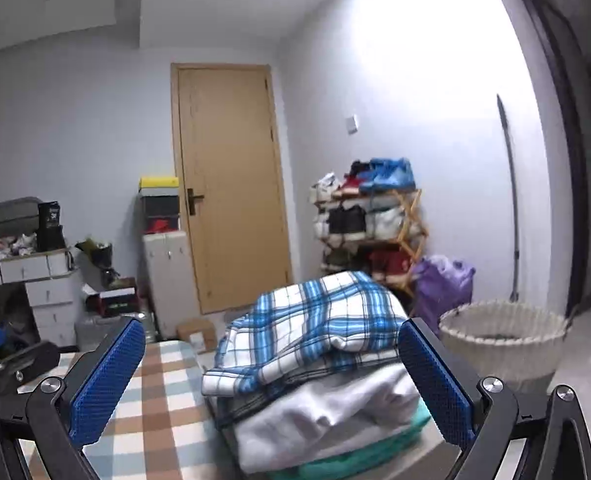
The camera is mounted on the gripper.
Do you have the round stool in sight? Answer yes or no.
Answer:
No
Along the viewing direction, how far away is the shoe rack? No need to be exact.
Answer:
Around 1.4 meters.
